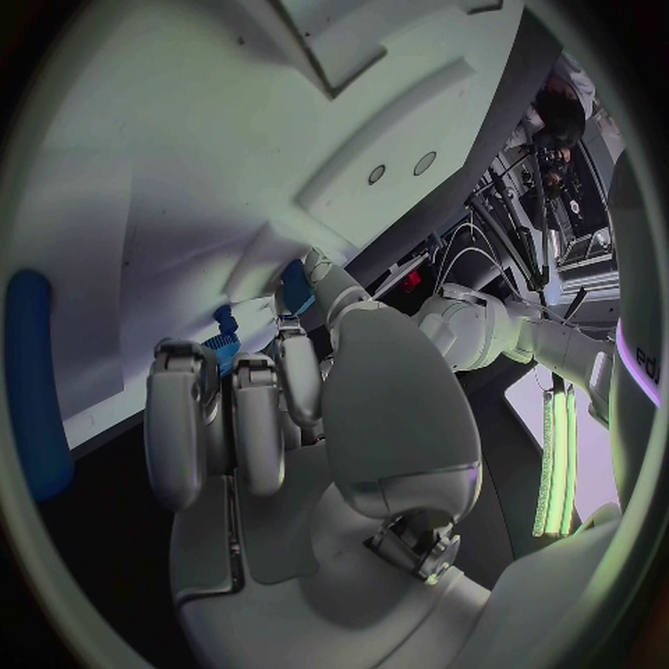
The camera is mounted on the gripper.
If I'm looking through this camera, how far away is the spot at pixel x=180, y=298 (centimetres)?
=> 8 centimetres
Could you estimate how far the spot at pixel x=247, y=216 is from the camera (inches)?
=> 3 inches
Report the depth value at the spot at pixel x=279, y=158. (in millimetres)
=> 58 millimetres
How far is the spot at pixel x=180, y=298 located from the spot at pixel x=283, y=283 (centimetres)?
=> 7 centimetres
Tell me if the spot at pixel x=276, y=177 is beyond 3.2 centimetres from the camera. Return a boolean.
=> True
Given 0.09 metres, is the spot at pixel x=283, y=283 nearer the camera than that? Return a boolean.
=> False
